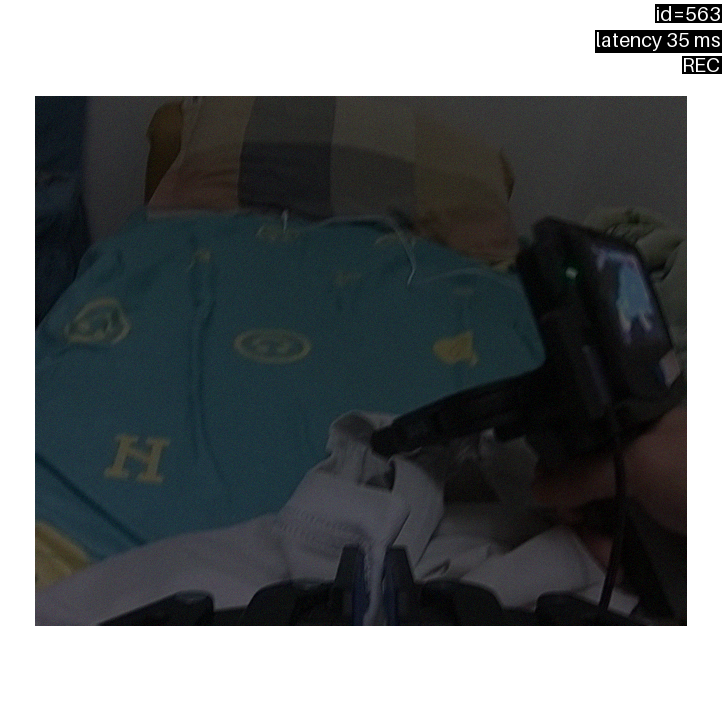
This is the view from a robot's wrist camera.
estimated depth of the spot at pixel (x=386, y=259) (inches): 31.0
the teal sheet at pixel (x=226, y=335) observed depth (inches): 20.6
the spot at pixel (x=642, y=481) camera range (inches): 7.9
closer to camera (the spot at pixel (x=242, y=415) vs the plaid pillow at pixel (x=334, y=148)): spot at pixel (x=242, y=415)
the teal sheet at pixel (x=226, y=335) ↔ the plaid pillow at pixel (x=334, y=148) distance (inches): 24.0
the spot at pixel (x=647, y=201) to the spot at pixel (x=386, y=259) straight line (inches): 31.1
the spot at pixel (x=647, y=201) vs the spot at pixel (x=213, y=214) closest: spot at pixel (x=213, y=214)
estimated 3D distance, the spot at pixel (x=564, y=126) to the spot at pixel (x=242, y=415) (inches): 51.5
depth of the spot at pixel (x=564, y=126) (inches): 51.4
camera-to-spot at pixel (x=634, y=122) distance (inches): 45.8
